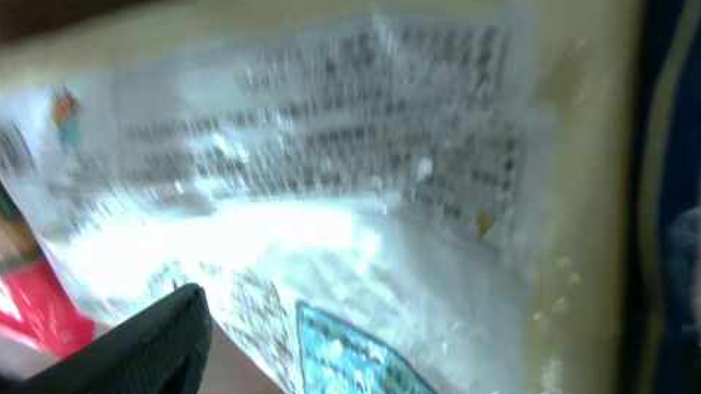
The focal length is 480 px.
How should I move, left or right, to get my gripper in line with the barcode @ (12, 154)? left
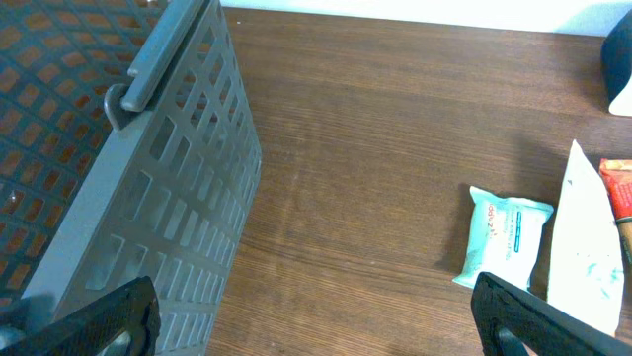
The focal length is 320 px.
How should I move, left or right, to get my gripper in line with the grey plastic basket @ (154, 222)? left
